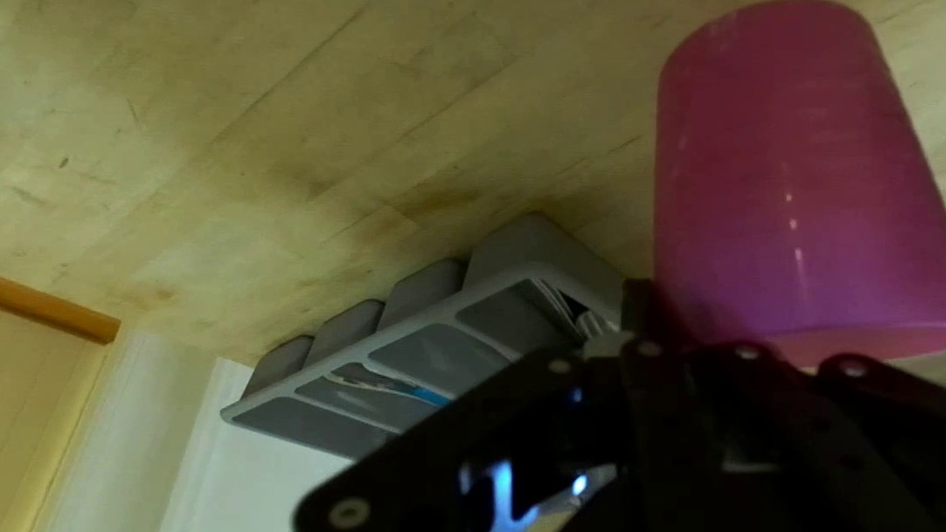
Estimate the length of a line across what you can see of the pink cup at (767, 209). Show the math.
True size ≈ 6.7 cm
Edge pixels: (654, 252), (923, 151)
Size in pixels = √((923 - 654)² + (252 - 151)²) = 287 px
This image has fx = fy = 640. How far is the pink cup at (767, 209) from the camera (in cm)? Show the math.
Distance = focal length · true size / size in pixels = 640 · 6.7 / 287 = 14.9 cm
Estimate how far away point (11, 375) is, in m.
1.87
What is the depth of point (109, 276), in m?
0.34
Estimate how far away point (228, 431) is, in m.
1.43
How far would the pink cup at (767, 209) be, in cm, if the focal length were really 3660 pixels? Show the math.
Distance = focal length · true size / size in pixels = 3660 · 6.7 / 287 = 85.4 cm
